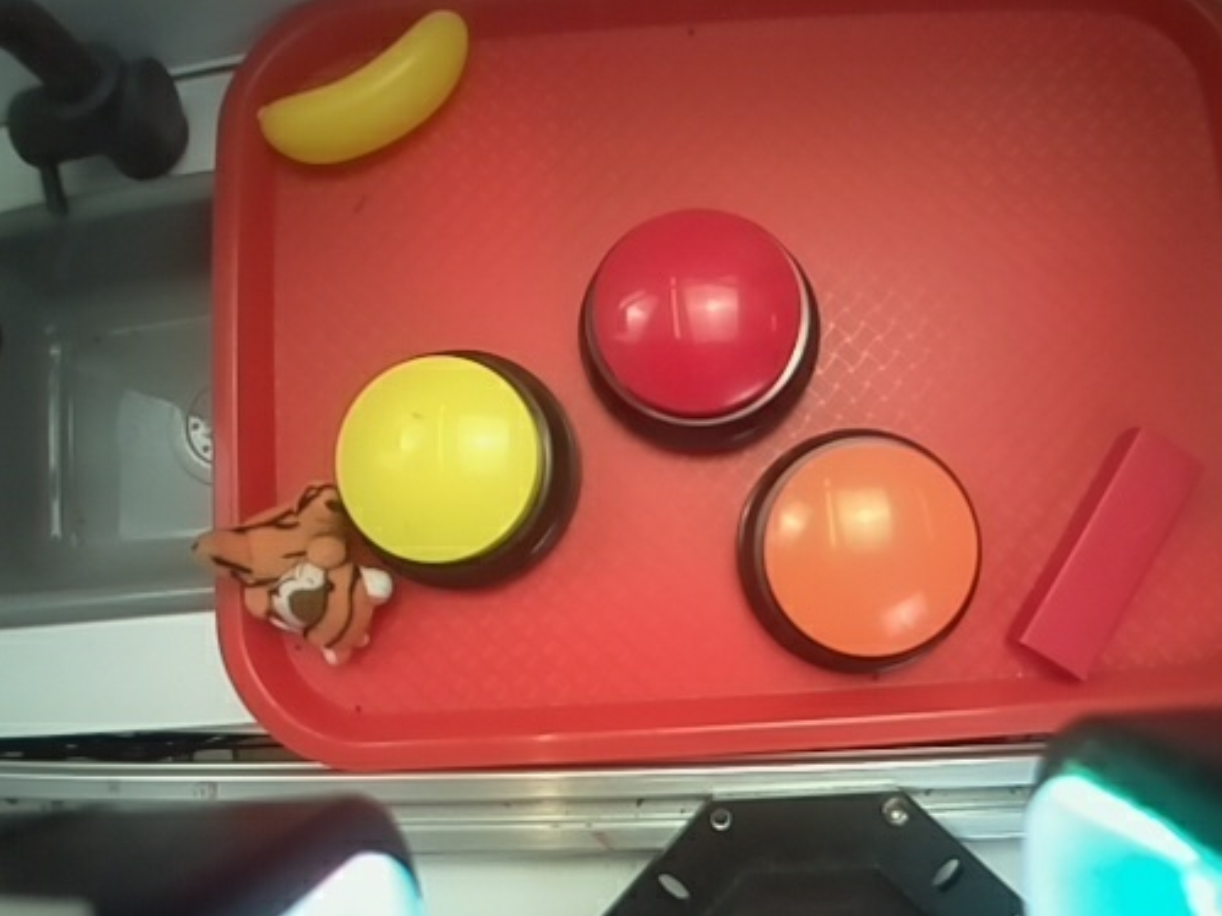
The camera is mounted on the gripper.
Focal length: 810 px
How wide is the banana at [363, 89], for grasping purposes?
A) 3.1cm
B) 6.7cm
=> A)
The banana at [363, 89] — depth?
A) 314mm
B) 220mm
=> A)
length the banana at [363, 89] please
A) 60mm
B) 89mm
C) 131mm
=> B)
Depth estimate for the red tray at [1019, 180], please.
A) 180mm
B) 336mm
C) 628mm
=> B)
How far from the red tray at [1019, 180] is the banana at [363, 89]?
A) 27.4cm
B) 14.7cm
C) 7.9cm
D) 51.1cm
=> A)
